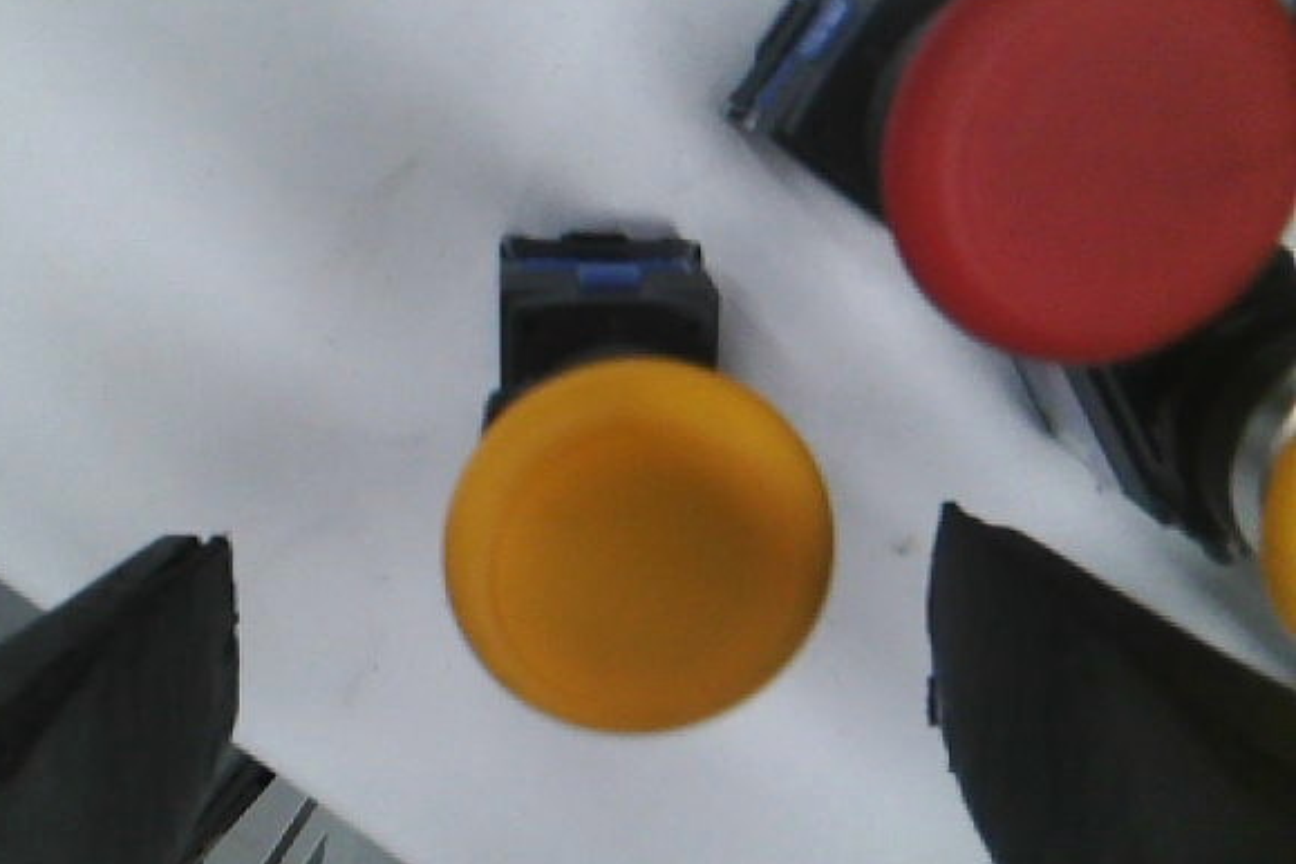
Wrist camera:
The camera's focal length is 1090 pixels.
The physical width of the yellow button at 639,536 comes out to 3.8 cm.
